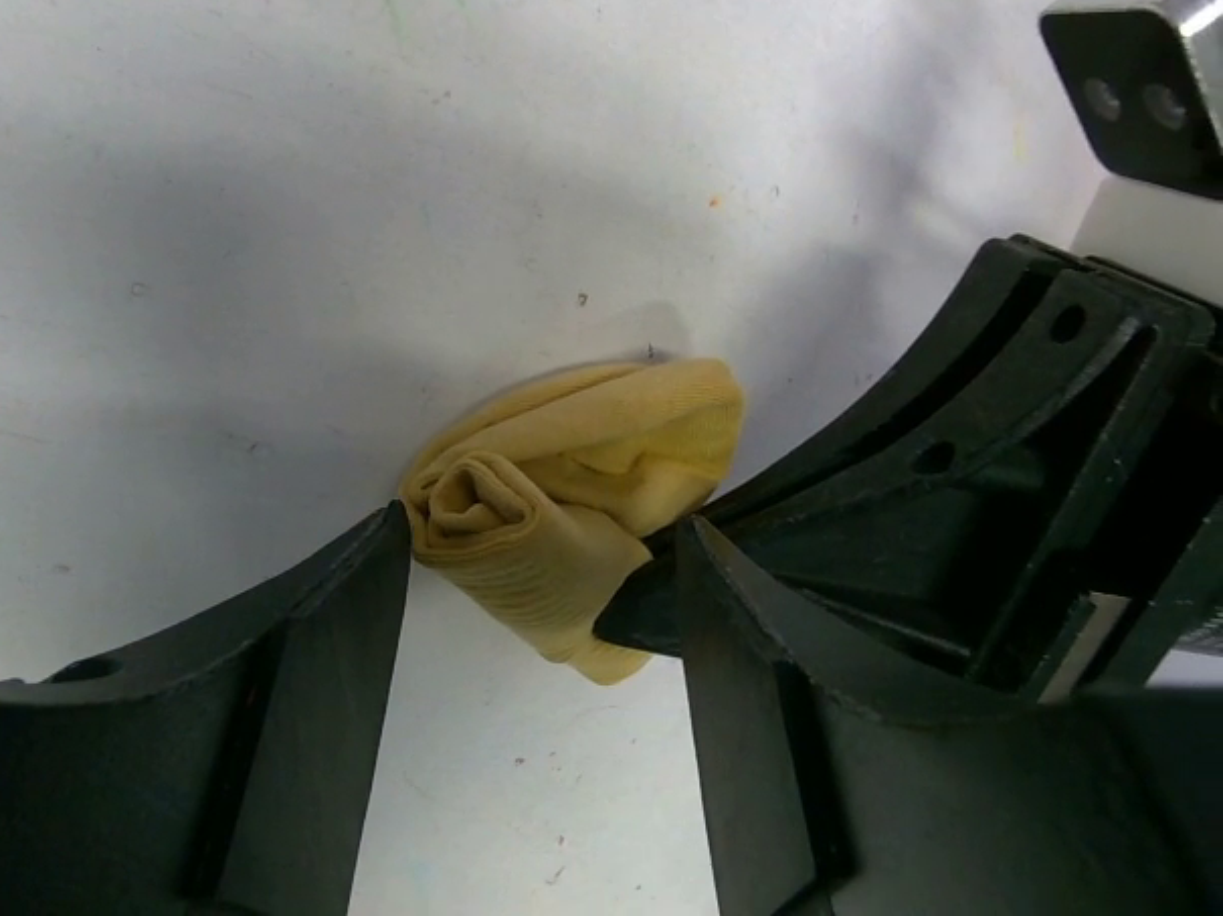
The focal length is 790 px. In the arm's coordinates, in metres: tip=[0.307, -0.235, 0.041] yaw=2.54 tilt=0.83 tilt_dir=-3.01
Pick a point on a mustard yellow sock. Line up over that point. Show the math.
Mustard yellow sock: at (532, 500)
Going straight down, the gripper lands at: (529, 522)
Offset right in the picture ~ 0.003 m
Offset up in the picture ~ 0.003 m
Picture right, in the arm's axes = (cos(yaw), sin(yaw)) = (cos(2.54), sin(2.54)) = (-0.824, 0.566)
Picture up, in the arm's axes = (-sin(yaw), cos(yaw)) = (-0.566, -0.824)
Move = offset right * picture right + offset up * picture up = 0.003 * (-0.824, 0.566) + 0.003 * (-0.566, -0.824) = (-0.004, -0.001) m
Goal = tip + move = (0.307, -0.235) + (-0.004, -0.001) = (0.303, -0.236) m
Distance to move = sqrt((-0.004)**2 + (-0.001)**2) = 0.004 m
Already lined up (within 0.02 m)? 0.004 < 0.02, so yes
